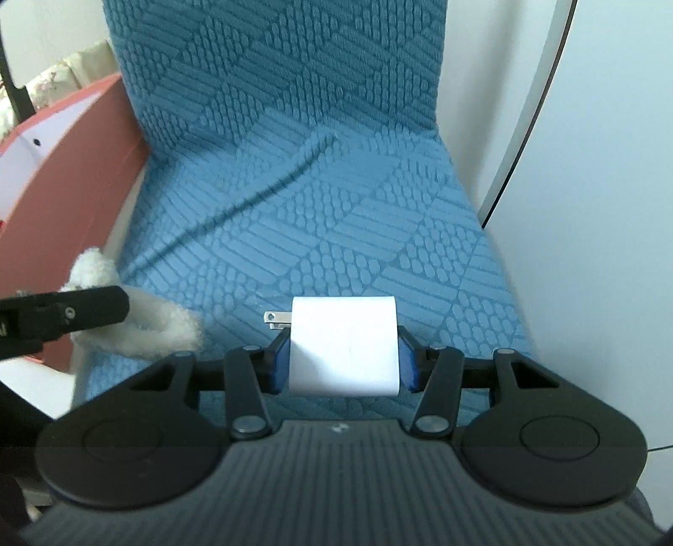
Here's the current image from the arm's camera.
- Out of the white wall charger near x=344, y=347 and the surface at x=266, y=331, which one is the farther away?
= surface at x=266, y=331
